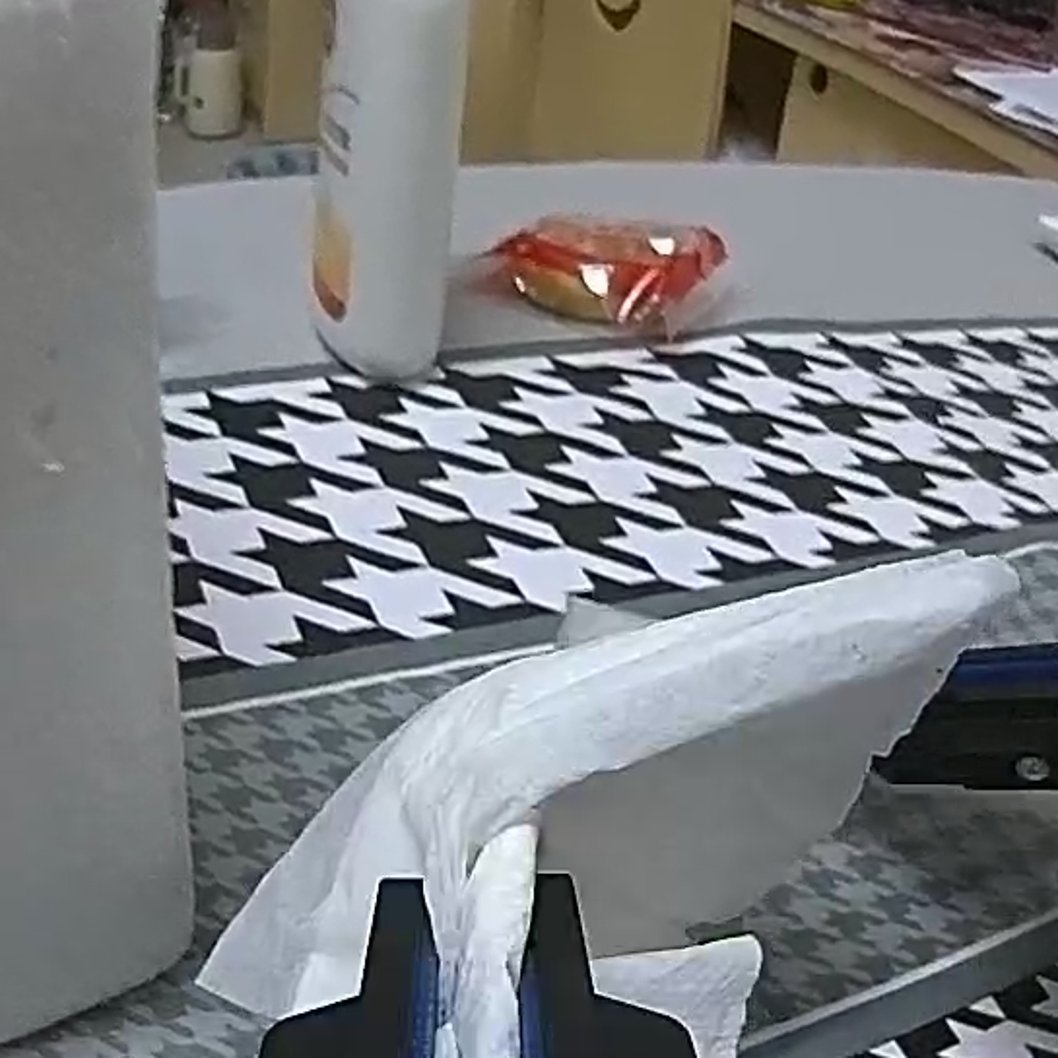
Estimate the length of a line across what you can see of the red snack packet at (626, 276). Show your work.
True span ≈ 7.5 cm
Edge pixels: (487, 266), (709, 282)
Apparent span = √((709 − 487)² + (282 − 266)²) = 223 px
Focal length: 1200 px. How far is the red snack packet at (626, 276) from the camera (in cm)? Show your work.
Distance = focal length × true span ÷ apparent span = 1200 × 7.5 ÷ 223 = 40.4 cm
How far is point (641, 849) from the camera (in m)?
0.13
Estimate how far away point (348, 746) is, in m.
0.24
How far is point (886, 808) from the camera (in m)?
0.24
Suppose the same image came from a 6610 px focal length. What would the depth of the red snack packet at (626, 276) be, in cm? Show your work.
Distance = focal length × true span ÷ apparent span = 6610 × 7.5 ÷ 223 = 222.3 cm
